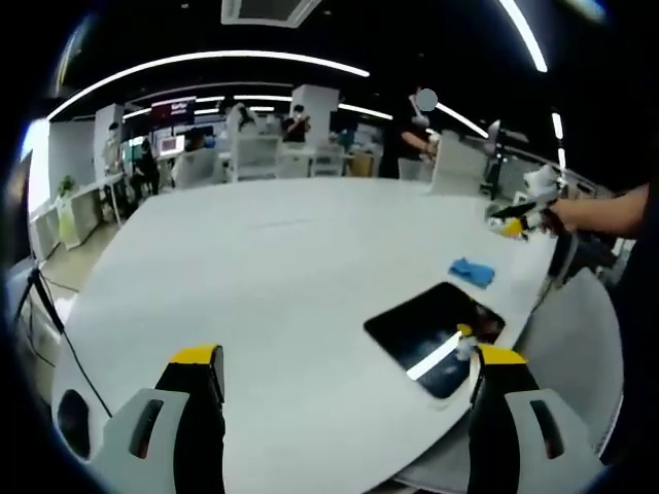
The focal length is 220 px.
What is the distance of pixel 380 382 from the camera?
0.223m

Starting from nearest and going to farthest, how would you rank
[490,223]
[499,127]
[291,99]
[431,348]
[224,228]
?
[431,348] → [224,228] → [490,223] → [499,127] → [291,99]

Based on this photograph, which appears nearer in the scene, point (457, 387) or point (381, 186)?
point (457, 387)

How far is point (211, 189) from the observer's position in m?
0.893

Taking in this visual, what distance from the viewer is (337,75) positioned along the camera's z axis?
3.800 meters

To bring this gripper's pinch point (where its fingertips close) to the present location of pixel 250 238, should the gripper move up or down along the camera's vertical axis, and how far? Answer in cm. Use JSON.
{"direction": "up", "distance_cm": 8.2}

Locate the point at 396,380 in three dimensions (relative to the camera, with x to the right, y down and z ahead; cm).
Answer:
(6.9, 15.6, 22.5)

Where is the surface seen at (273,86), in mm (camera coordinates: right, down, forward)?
(-1508, -3729, 3747)

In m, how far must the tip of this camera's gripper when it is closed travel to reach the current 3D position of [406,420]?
0.163

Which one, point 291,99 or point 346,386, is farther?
point 291,99

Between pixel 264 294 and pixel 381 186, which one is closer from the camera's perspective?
pixel 264 294

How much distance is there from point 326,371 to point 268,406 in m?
0.083

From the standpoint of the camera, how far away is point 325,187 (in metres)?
1.040

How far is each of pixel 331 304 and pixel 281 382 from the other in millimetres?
154

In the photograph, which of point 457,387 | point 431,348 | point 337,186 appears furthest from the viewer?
point 337,186

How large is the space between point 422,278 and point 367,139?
514.0cm

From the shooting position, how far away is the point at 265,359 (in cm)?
23.6

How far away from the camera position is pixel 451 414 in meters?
0.177

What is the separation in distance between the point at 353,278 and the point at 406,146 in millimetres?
1640

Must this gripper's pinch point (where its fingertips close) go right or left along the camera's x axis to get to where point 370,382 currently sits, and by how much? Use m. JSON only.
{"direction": "right", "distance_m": 0.038}

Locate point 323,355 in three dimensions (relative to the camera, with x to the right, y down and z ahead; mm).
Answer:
(-20, 131, 253)

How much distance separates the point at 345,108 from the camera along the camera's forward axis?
4.245 m

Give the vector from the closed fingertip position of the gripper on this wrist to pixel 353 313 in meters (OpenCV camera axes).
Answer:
(0.024, 0.045, 0.202)

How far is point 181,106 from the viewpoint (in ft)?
6.189

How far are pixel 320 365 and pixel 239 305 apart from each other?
162 mm

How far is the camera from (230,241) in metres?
0.483

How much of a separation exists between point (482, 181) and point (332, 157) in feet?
8.866
